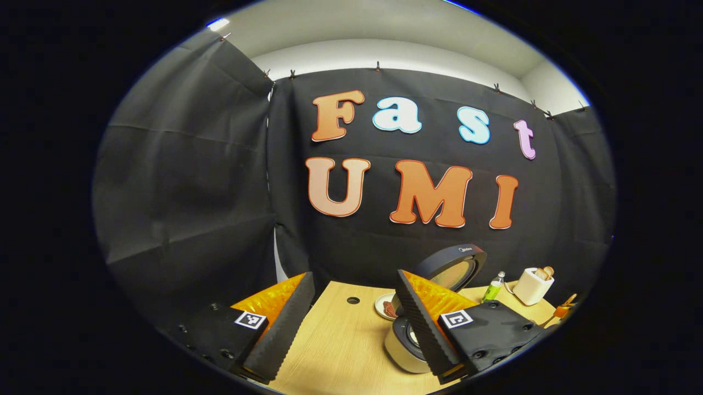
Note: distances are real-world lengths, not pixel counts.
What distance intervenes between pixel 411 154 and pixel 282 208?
73.2 centimetres

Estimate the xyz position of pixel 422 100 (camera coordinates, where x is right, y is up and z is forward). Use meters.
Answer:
(0.356, 0.580, 0.699)

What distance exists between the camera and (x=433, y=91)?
26.81 inches

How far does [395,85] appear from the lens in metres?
0.720

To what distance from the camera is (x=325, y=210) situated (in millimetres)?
857

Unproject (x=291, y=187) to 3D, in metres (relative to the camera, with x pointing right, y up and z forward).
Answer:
(-0.329, 0.085, 0.910)

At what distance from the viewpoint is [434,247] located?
0.731 meters

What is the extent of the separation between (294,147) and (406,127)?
0.597m

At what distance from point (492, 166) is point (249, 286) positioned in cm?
138.5

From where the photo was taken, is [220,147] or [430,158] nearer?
[220,147]

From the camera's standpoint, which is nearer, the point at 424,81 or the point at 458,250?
the point at 458,250

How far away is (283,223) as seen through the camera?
3.072 feet

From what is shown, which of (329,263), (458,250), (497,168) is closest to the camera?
(458,250)

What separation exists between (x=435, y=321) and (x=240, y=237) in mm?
804

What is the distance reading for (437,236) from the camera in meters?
0.725

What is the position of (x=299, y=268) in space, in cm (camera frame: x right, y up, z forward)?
(-32.7, -47.7, 98.9)

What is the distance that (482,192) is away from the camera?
66.6 centimetres

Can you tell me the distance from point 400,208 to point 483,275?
65.5 cm

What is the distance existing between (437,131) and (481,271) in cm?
84.8

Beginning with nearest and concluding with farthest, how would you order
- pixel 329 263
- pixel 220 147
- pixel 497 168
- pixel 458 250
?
pixel 458 250
pixel 220 147
pixel 497 168
pixel 329 263

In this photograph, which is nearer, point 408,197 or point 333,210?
point 408,197

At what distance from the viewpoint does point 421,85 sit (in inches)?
27.23

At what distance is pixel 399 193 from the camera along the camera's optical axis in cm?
74.6
